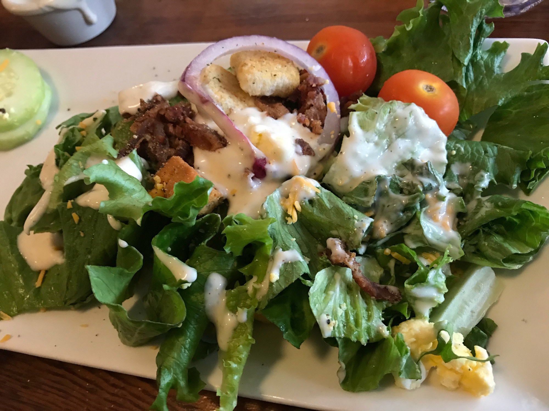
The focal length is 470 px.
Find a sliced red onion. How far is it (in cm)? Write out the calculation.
Location: (264, 45)
Edges: (183, 71), (338, 105)
Span in pixels = sqrt((338 - 183)^2 + (105 - 71)^2) = 159 px
Physical span: about 6.1 cm
Depth = focal length * physical span / span in pixels = 470 * 6.1 / 159 = 18.0 cm
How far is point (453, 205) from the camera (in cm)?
16.4
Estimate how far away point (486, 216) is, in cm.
15.6
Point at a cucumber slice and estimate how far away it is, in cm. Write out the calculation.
Location: (468, 299)
Edges: (435, 322), (493, 272)
Span in pixels = sqrt((493 - 435)^2 + (322 - 272)^2) = 77 px
Physical span: about 2.5 cm
Depth = focal length * physical span / span in pixels = 470 * 2.5 / 77 = 15.3 cm
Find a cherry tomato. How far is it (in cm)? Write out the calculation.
Location: (424, 96)
Edges: (389, 77), (459, 114)
Span in pixels = sqrt((459 - 389)^2 + (114 - 77)^2) = 79 px
Physical span: about 2.9 cm
Depth = focal length * physical span / span in pixels = 470 * 2.9 / 79 = 17.3 cm
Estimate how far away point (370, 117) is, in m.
0.167
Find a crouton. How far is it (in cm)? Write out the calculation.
Location: (176, 176)
Edges: (157, 171), (220, 202)
Span in pixels = sqrt((220 - 157)^2 + (202 - 171)^2) = 70 px
Physical span: about 2.4 cm
Depth = focal length * physical span / span in pixels = 470 * 2.4 / 70 = 16.1 cm
